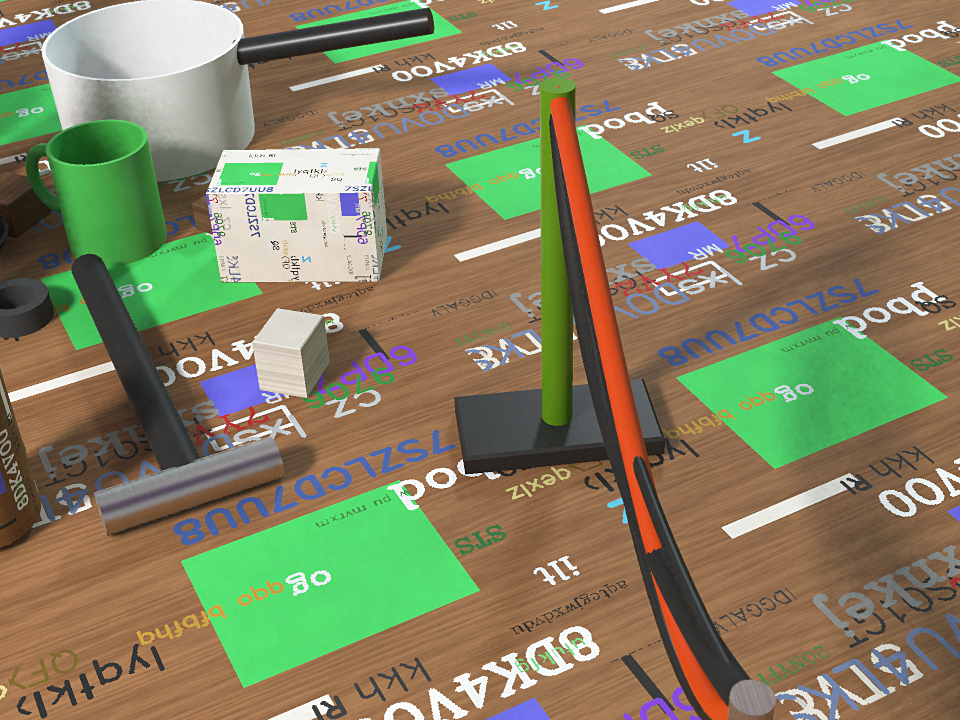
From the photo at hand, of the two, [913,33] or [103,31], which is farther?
[913,33]

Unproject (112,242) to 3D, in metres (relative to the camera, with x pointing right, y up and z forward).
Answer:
(-0.281, 0.090, 1.036)

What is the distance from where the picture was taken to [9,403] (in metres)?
0.77

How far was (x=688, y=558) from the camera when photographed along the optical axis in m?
0.78

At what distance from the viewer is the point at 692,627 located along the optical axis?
0.50 m

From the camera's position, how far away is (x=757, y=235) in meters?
1.05

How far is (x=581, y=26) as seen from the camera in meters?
1.39

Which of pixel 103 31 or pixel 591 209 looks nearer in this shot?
pixel 591 209

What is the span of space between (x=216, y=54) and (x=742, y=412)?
2.069 feet

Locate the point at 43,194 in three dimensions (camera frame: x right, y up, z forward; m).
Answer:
(-0.346, 0.131, 1.076)

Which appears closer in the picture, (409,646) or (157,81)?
(409,646)

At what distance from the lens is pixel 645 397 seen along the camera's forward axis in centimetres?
87.3

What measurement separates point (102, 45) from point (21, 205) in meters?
0.22

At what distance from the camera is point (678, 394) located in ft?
2.95

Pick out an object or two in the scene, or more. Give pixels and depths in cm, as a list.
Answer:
- hammer [161,425]: 85.0 cm
- box [298,215]: 98.6 cm

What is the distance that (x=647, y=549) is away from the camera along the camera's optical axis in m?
0.57

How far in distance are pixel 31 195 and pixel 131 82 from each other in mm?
121

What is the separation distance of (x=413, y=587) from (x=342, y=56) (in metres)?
0.73
